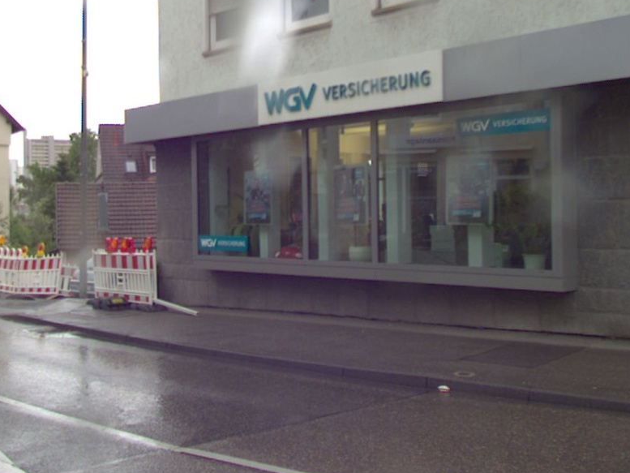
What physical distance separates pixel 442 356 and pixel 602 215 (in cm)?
252

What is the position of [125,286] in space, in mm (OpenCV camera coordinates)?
(-3657, 952, 15294)

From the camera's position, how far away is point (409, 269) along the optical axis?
37.9 ft

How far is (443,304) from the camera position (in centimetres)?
1164

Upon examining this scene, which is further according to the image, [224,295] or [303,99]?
[224,295]

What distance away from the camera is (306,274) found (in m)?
12.8

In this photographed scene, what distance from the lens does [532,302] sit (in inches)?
426

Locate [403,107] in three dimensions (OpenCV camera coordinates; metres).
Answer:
(1.15, -1.72, 11.39)

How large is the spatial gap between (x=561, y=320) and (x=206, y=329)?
193 inches

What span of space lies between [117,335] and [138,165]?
42537mm

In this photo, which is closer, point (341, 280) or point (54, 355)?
point (341, 280)

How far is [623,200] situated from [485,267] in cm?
175

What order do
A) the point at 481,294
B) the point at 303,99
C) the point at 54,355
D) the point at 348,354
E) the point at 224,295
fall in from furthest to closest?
the point at 54,355 → the point at 224,295 → the point at 303,99 → the point at 481,294 → the point at 348,354

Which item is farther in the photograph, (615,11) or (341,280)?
(341,280)

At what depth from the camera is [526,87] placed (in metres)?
10.2

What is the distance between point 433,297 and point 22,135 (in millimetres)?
36752

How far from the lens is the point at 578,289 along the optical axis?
34.0 feet

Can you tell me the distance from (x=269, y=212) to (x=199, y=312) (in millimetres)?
2332

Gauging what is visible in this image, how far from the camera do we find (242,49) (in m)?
14.0

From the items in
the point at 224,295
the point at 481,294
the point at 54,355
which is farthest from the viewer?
the point at 54,355

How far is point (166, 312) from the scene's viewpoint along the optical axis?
577 inches

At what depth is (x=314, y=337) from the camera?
36.9ft

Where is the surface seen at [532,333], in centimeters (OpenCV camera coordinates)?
(265, 117, 1088)
